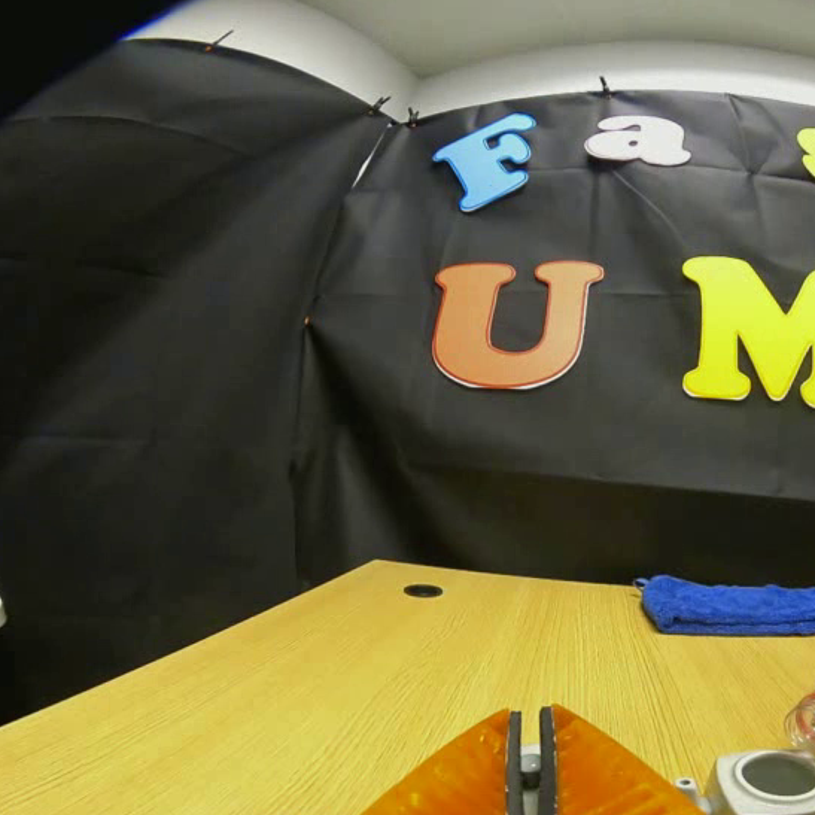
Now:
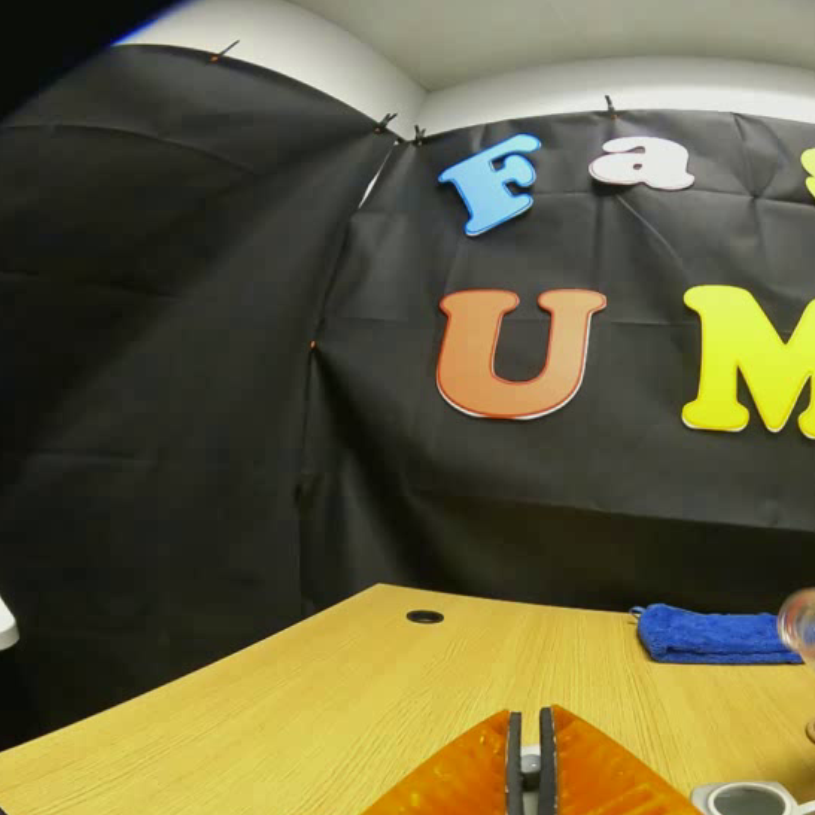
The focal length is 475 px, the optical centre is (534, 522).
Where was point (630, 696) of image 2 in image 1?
[638, 669]
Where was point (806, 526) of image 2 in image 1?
[811, 496]
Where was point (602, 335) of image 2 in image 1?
[600, 306]
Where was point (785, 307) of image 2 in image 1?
[785, 278]
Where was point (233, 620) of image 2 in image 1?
[227, 602]
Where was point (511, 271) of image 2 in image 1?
[507, 245]
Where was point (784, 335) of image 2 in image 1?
[784, 306]
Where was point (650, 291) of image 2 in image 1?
[648, 262]
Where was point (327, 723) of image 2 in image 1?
[319, 698]
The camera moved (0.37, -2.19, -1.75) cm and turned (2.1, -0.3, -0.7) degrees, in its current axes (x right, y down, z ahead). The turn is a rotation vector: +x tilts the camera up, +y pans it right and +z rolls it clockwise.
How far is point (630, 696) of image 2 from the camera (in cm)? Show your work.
Same point in image 1: (638, 669)
Lens distortion: too large to triangulate
Depth by eye ≈ 42.8 cm
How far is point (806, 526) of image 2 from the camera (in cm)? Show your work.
Same point in image 1: (811, 496)
Lens distortion: too large to triangulate
Depth by eye ≈ 66.3 cm
